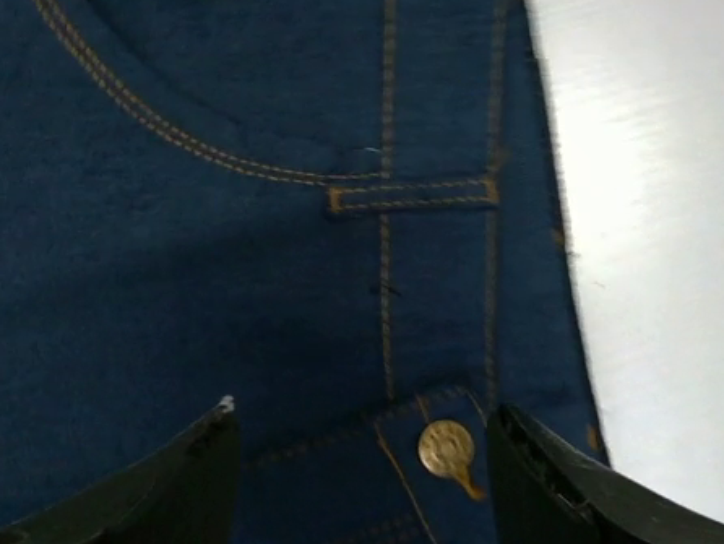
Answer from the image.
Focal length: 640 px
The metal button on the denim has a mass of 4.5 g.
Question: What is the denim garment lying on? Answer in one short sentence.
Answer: The denim garment is lying on a pale, whitish surface.

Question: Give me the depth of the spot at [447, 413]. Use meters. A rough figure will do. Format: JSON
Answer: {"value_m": 0.23}

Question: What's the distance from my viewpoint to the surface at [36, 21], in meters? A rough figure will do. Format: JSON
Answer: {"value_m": 0.23}

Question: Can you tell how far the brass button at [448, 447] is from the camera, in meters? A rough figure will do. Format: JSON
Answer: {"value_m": 0.23}

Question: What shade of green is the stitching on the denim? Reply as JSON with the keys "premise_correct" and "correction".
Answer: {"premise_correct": false, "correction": "The stitching is tan or golden brown, not green."}

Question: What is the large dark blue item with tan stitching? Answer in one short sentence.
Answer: It is a denim garment, probably a pair of jeans.

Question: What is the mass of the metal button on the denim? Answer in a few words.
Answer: 4.5 g

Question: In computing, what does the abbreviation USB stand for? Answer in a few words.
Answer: Universal Serial Bus

